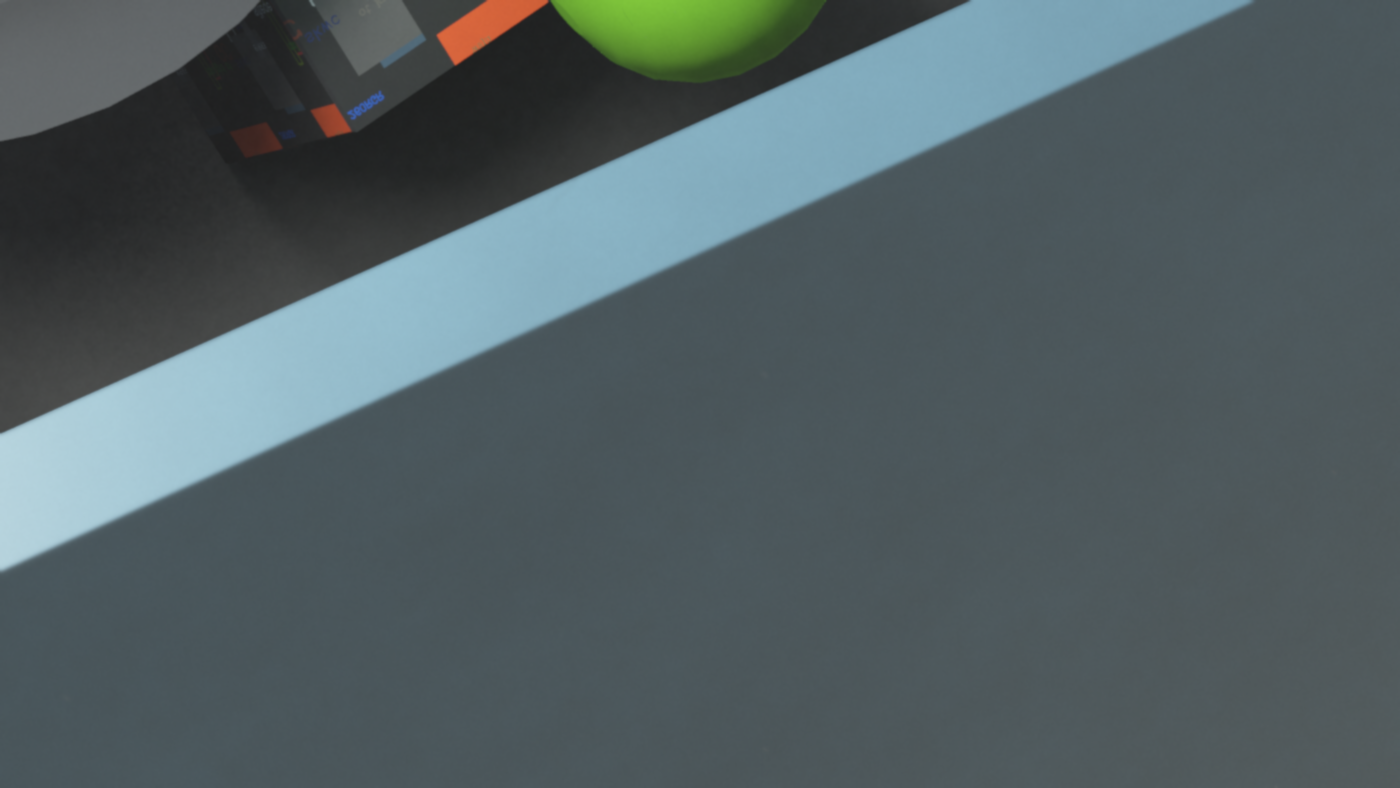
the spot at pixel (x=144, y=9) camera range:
1.10 metres
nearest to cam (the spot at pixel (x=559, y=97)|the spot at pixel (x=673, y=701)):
the spot at pixel (x=673, y=701)
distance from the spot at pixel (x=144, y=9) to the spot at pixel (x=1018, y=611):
0.37 metres
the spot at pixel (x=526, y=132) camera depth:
1.22 metres
